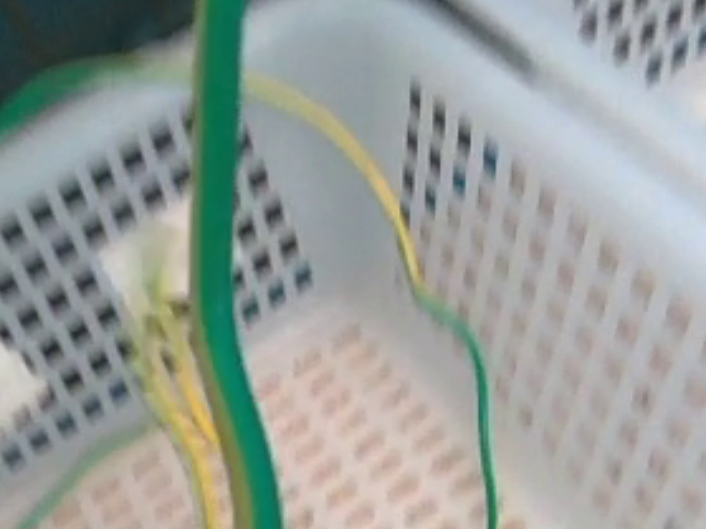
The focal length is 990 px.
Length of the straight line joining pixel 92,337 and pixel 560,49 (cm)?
15.9
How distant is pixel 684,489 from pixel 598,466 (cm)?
3.0
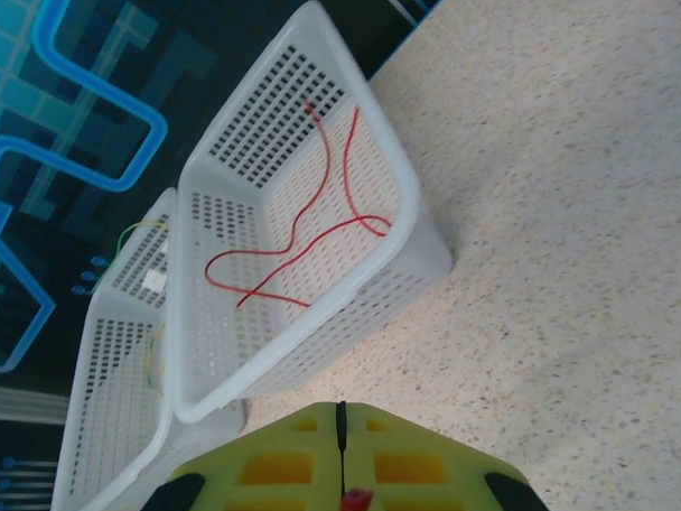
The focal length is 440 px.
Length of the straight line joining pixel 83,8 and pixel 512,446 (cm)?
51.8
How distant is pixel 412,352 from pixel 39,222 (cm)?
52.6
